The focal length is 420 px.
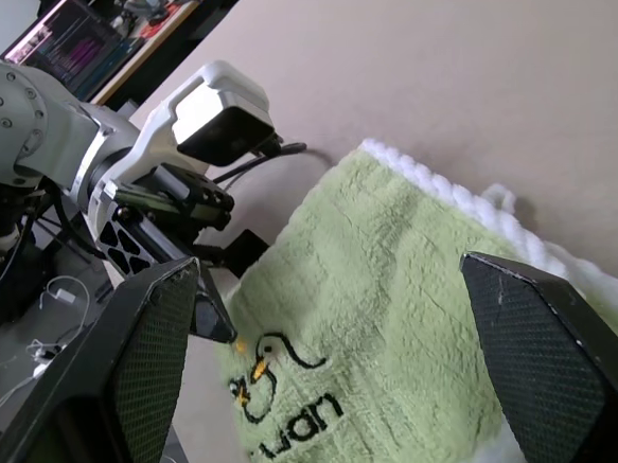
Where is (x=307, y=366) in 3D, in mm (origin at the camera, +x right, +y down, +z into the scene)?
(0, 50, 156)

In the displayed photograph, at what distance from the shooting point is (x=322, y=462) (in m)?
0.138

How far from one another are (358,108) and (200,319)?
0.655ft

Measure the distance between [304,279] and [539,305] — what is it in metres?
0.118

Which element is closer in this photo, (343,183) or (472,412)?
(472,412)

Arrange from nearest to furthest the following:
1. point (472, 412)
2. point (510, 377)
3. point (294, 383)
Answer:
point (510, 377), point (472, 412), point (294, 383)

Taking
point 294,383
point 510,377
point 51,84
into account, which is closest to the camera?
point 510,377

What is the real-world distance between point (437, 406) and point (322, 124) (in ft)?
0.759

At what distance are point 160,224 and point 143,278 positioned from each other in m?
0.122

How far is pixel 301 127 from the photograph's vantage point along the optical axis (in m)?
0.328

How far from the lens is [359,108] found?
0.976 feet

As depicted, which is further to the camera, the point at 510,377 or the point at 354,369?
the point at 354,369

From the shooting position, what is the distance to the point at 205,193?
20.7cm

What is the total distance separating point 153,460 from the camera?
69 mm

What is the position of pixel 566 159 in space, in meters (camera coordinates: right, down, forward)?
(0.110, -0.031, 0.182)

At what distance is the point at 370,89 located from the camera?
0.305 meters

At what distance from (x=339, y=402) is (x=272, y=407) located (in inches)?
1.07

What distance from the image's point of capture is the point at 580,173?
0.175 m

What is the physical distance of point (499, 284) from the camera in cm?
8.7

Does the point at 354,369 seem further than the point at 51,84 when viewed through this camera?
No

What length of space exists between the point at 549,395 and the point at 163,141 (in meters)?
0.190

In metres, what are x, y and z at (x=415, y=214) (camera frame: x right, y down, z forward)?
(0.041, -0.007, 0.165)

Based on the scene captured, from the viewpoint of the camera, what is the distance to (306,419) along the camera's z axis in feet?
0.475
